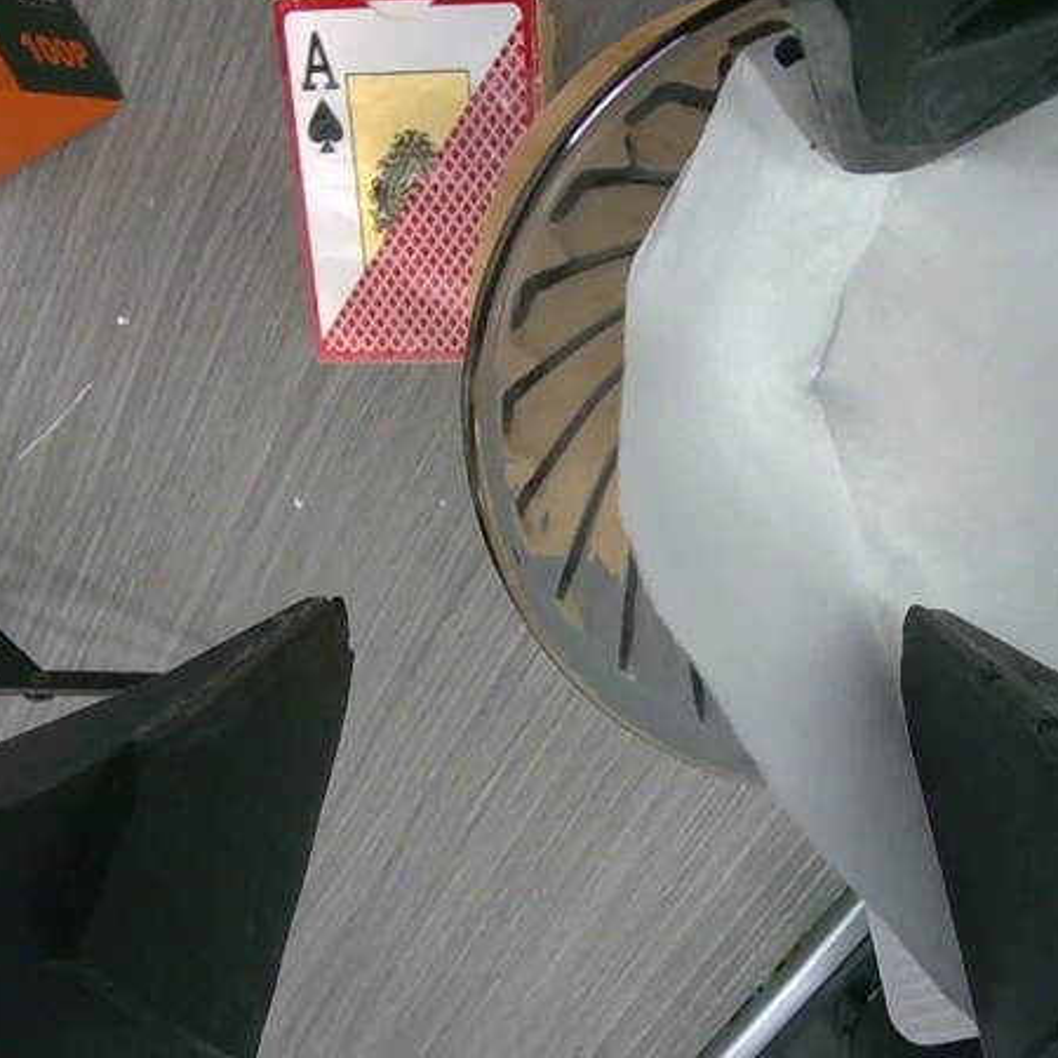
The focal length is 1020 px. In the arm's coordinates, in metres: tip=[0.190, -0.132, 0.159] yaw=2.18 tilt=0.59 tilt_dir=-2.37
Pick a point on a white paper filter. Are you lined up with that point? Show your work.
White paper filter: at (974, 417)
Where the gripper would land: (622, 621)
Gap right in the picture ≈ 0.045 m
Gap up in the picture ≈ 0.035 m
Picture right, in the arm's axes = (cos(yaw), sin(yaw)) = (cos(2.18), sin(2.18)) = (-0.572, 0.820)
Picture up, in the arm's axes = (-sin(yaw), cos(yaw)) = (-0.820, -0.572)
Move = gap right × picture right + gap up × picture up = 0.045 × (-0.572, 0.820) + 0.035 × (-0.820, -0.572) = (-0.054, 0.017) m
Target = tip + move = (0.190, -0.132) + (-0.054, 0.017) = (0.136, -0.115) m
Distance to move = √((-0.054)² + 0.017²) = 0.057 m
Lined up (within 0.02 m)? 0.057 ≥ 0.02, so no
